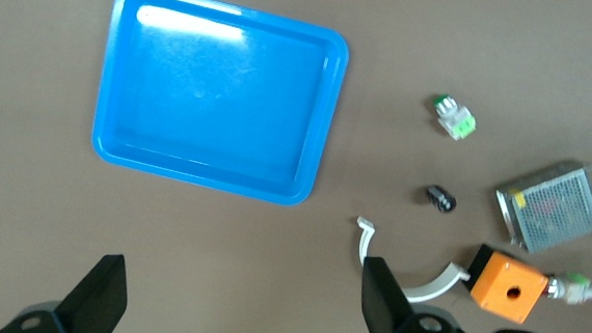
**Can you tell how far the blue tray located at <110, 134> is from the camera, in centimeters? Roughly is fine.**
It's roughly 60 centimeters from the lens.

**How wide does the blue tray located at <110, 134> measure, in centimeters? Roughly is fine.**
Close to 33 centimeters.

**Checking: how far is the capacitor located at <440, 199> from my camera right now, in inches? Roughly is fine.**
It's about 23 inches away.

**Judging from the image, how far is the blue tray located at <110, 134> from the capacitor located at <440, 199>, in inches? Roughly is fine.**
I get 20 inches.

